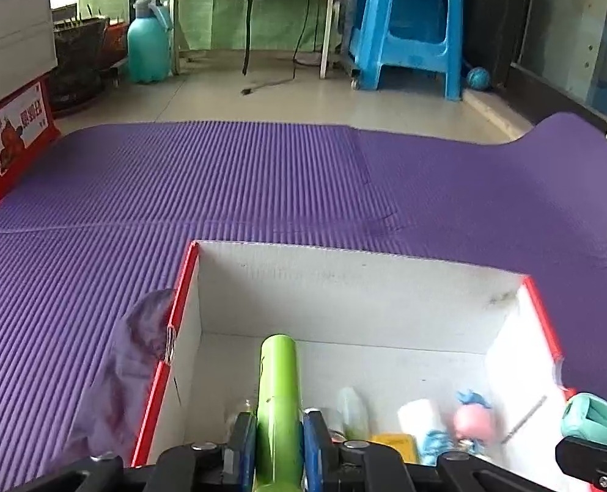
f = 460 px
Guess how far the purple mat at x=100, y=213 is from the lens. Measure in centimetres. 60.7 cm
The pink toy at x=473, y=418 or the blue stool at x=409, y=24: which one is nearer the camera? The pink toy
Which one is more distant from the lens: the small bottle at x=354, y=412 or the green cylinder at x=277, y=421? The small bottle
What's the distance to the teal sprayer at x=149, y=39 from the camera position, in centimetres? 120.6 cm
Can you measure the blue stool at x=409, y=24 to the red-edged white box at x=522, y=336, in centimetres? 126.3 cm
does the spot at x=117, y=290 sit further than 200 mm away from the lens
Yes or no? Yes
